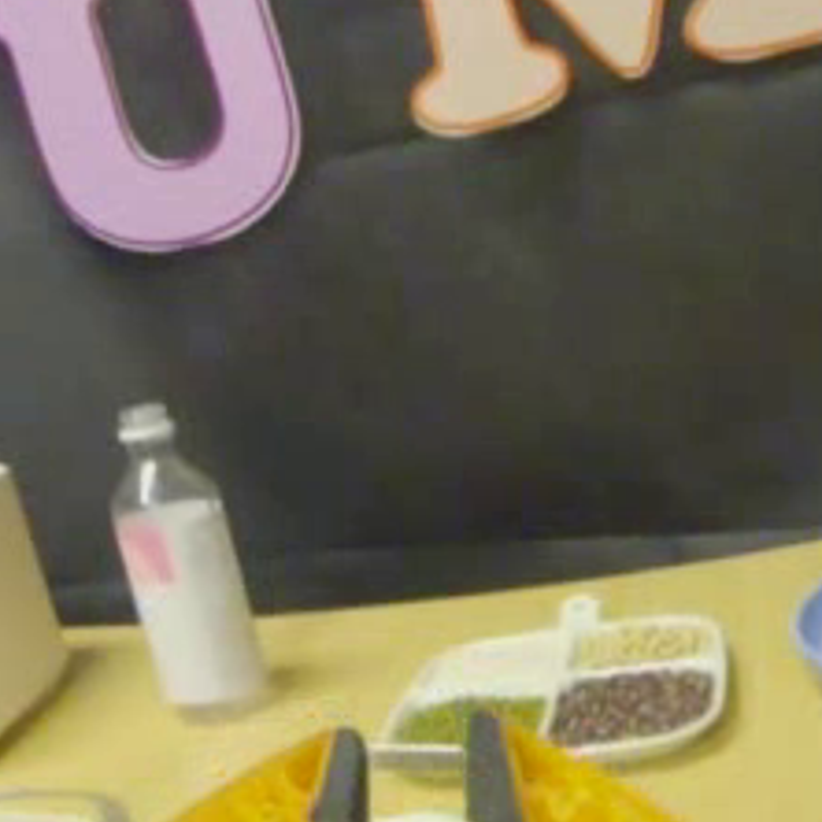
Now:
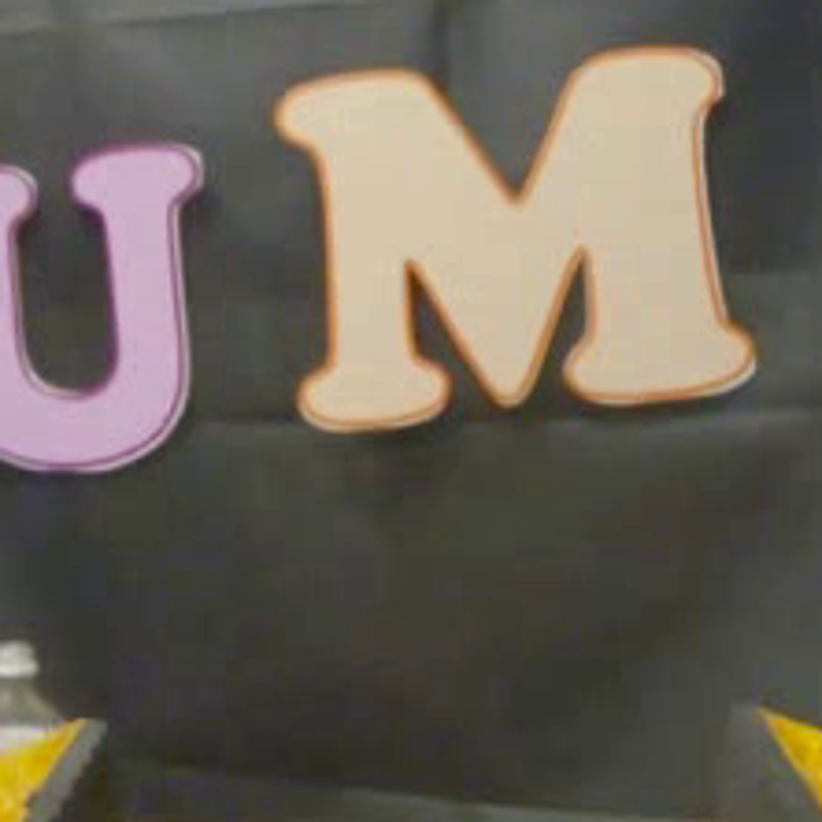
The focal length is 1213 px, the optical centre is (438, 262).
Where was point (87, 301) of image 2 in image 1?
[180, 63]
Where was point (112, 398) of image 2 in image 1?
[225, 155]
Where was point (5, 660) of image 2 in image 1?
[138, 424]
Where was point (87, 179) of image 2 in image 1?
out of view
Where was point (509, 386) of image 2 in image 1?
[630, 57]
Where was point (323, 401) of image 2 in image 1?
[439, 107]
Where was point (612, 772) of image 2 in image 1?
[820, 479]
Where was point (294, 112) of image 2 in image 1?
out of view
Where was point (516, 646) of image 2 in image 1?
[699, 348]
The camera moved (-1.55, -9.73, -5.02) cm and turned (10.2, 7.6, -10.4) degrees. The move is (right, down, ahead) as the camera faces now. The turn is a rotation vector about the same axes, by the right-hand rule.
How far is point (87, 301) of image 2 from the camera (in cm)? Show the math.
Match in image 1: (180, 63)
Lens distortion: too large to triangulate
Depth by eye ≈ 101.7 cm
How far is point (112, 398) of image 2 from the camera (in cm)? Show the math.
Match in image 1: (225, 155)
Lens distortion: too large to triangulate
Depth by eye ≈ 99.7 cm
